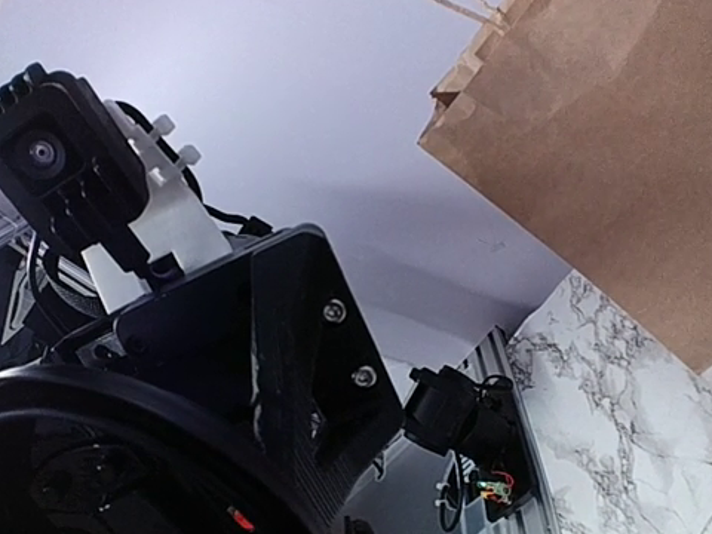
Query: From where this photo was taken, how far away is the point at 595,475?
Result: By my estimate, the point at 595,475 is 41.1 cm from the camera.
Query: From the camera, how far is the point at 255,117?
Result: Relative to the camera, the point at 255,117 sits at a depth of 65.7 cm.
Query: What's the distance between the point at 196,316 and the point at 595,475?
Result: The straight-line distance between the point at 196,316 and the point at 595,475 is 41.5 cm.
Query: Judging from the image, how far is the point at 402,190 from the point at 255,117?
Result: The Euclidean distance from the point at 402,190 to the point at 255,117 measures 22.0 cm.
